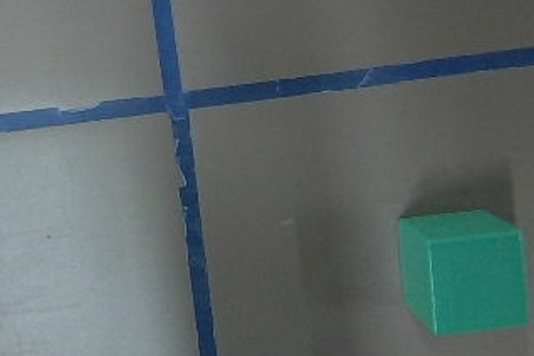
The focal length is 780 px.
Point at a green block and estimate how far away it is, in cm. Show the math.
Pixel: (462, 259)
Edge pixels: (401, 278), (525, 266)
Apparent size = √((525 − 401)² + (278 − 266)²) = 125 px
Physical size ≈ 6.6 cm
Depth = focal length × physical size ÷ apparent size = 780 × 6.6 ÷ 125 = 41.2 cm
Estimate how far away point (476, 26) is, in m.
0.426
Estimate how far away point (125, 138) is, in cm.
42.6
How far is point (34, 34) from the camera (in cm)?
41.8
